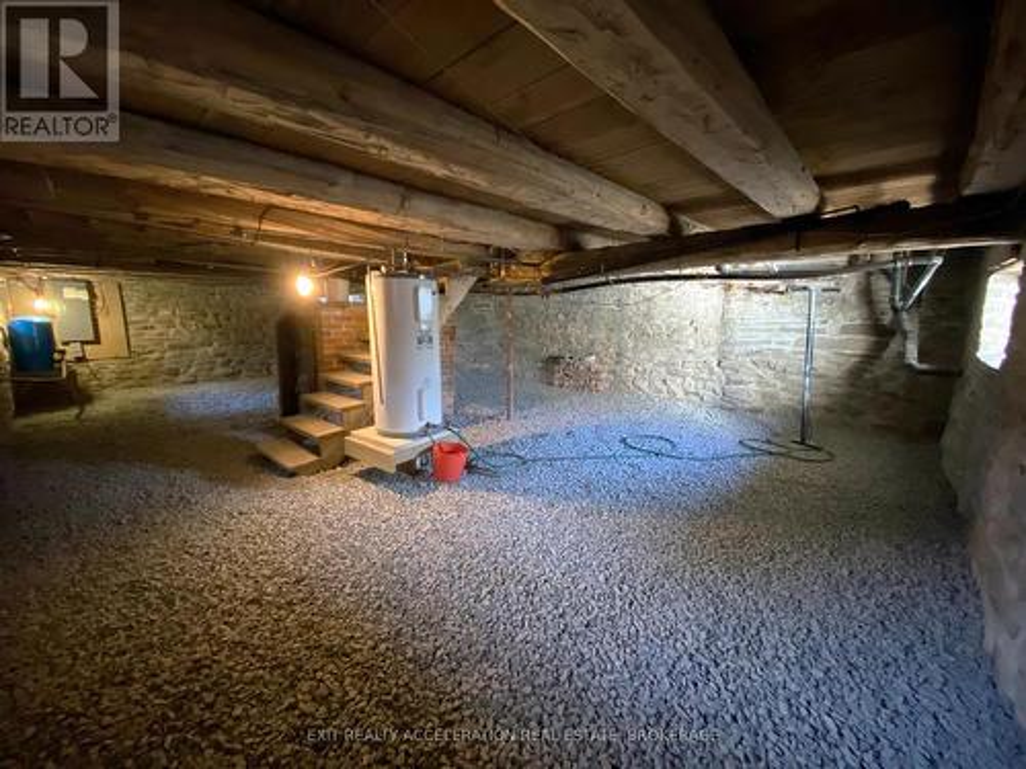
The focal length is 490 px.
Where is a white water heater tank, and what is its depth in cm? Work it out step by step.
Location: (405, 353)
Edges: (401, 275), (409, 433)
Apparent span = √((409 - 401)² + (433 - 275)²) = 158 px
True span ≈ 119.3 cm
Depth = focal length × true span / apparent span = 490 × 119.3 / 158 = 370.0 cm
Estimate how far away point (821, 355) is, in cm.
511.9
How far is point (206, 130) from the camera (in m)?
1.971
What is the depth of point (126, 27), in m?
1.436
